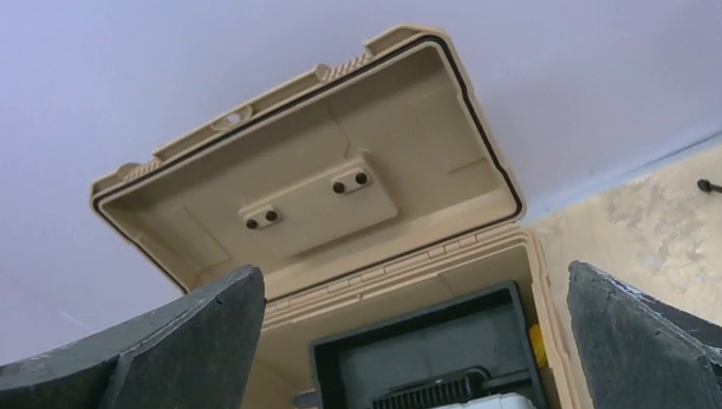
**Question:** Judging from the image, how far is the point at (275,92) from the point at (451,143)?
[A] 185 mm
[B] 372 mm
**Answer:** A

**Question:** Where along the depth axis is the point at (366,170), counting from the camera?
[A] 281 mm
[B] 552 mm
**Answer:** B

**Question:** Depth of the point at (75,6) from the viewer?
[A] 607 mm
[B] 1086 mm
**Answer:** A

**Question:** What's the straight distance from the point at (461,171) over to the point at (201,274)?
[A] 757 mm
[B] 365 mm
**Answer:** B

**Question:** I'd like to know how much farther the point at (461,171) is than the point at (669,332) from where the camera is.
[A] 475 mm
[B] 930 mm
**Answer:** A

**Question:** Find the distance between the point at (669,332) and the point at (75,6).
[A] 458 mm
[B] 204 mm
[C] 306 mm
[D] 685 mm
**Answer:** D

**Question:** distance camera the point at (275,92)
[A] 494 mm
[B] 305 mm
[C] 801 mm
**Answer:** A

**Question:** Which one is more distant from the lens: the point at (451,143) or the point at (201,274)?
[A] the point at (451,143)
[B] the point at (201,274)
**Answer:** B

